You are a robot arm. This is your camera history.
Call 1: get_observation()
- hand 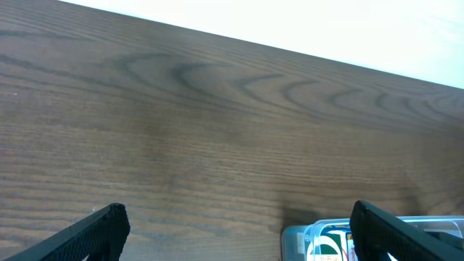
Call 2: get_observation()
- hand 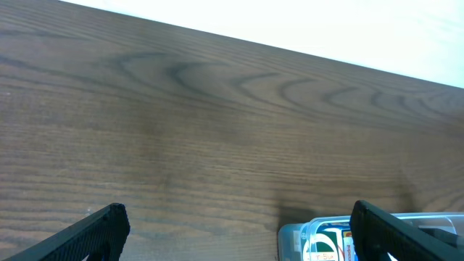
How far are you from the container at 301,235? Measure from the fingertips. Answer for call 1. It's 256 millimeters.
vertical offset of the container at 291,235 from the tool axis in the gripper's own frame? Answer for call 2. Estimate: 198 millimeters down.
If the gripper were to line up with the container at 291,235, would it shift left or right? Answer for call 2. The container at 291,235? right.
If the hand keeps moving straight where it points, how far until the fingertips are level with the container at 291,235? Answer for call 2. 154 millimeters.
